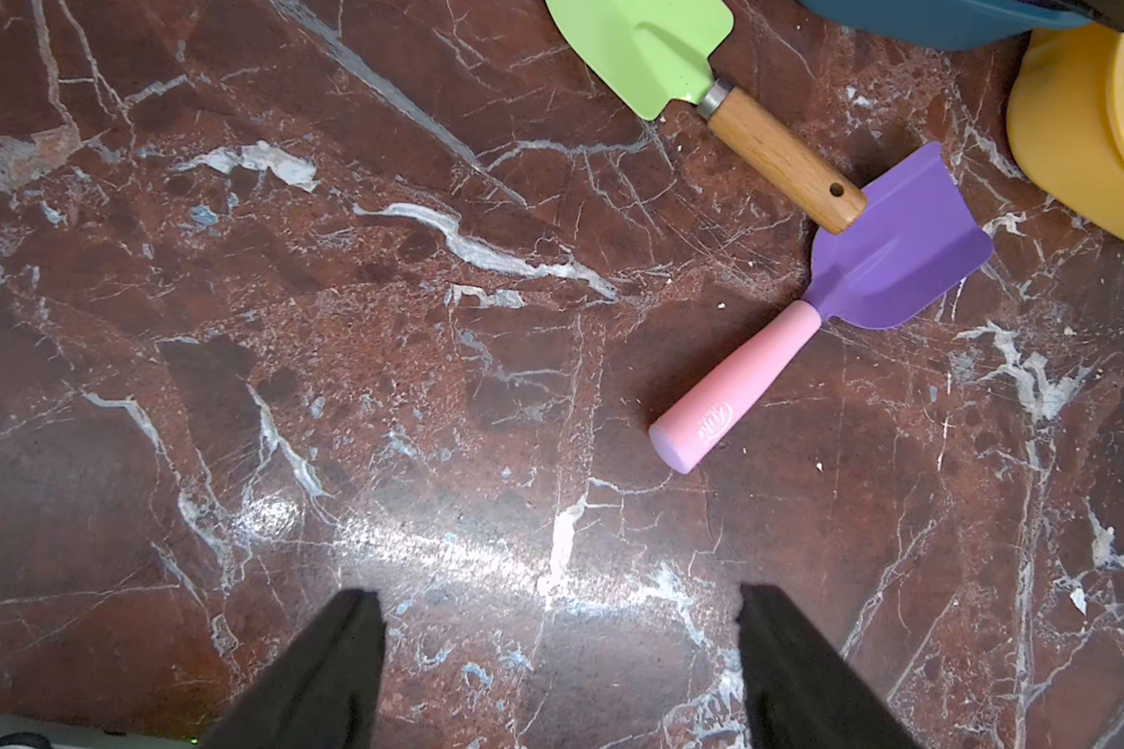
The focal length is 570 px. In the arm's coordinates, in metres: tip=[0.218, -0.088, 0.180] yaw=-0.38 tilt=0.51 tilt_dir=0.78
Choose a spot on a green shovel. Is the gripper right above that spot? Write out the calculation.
Green shovel: pixel (636, 11)
Where the gripper would land: (476, 410)
Gap right in the image: about 0.076 m
Gap up in the image: about 0.178 m
Image right, in the arm's axes = (cos(yaw), sin(yaw)) = (cos(-0.38), sin(-0.38)) = (0.929, -0.371)
Image up, in the arm's axes = (-sin(yaw), cos(yaw)) = (0.371, 0.929)
Move = gap right * image right + gap up * image up = 0.076 * (0.929, -0.371) + 0.178 * (0.371, 0.929) = (0.137, 0.137) m
Goal = tip + move = (0.218, -0.088) + (0.137, 0.137) = (0.355, 0.049) m
Length of the move = sqrt(0.137^2 + 0.137^2) = 0.194 m
Lined up (within 0.02 m)? 0.194 >= 0.02, so no
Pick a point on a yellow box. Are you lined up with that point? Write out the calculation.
Yellow box: pixel (1073, 140)
Where the gripper would land: (476, 410)
Gap right in the image: about 0.287 m
Gap up in the image: about 0.120 m
Image right, in the arm's axes = (cos(yaw), sin(yaw)) = (cos(-0.38), sin(-0.38)) = (0.929, -0.371)
Image up, in the arm's axes = (-sin(yaw), cos(yaw)) = (0.371, 0.929)
Move = gap right * image right + gap up * image up = 0.287 * (0.929, -0.371) + 0.120 * (0.371, 0.929) = (0.311, 0.005) m
Goal = tip + move = (0.218, -0.088) + (0.311, 0.005) = (0.529, -0.083) m
Length of the move = sqrt(0.311^2 + 0.005^2) = 0.311 m
Lined up (within 0.02 m)? 0.311 >= 0.02, so no
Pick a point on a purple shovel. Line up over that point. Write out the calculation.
Purple shovel: pixel (888, 266)
Where the gripper would land: (476, 410)
Gap right in the image: about 0.213 m
Gap up in the image: about 0.063 m
Image right, in the arm's axes = (cos(yaw), sin(yaw)) = (cos(-0.38), sin(-0.38)) = (0.929, -0.371)
Image up, in the arm's axes = (-sin(yaw), cos(yaw)) = (0.371, 0.929)
Move = gap right * image right + gap up * image up = 0.213 * (0.929, -0.371) + 0.063 * (0.371, 0.929) = (0.221, -0.020) m
Goal = tip + move = (0.218, -0.088) + (0.221, -0.020) = (0.439, -0.108) m
Length of the move = sqrt(0.221^2 + (-0.020)^2) = 0.222 m
Lined up to begin with (within 0.02 m)? 0.222 >= 0.02, so no
